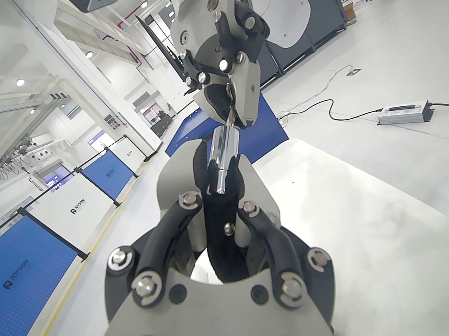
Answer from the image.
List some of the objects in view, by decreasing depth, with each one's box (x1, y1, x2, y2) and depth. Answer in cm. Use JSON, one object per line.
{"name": "dark gray cabinet", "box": [151, 115, 172, 138], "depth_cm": 762.0}
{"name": "white partition panel", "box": [112, 138, 146, 173], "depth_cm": 567.7}
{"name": "blue partition panel", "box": [83, 151, 133, 199], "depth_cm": 462.2}
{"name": "cardboard box", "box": [343, 3, 356, 21], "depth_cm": 371.7}
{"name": "white partition panel", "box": [30, 174, 113, 251], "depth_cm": 329.4}
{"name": "silver power adapter", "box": [378, 100, 434, 125], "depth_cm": 103.4}
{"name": "blue partition panel", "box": [166, 95, 288, 163], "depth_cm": 71.1}

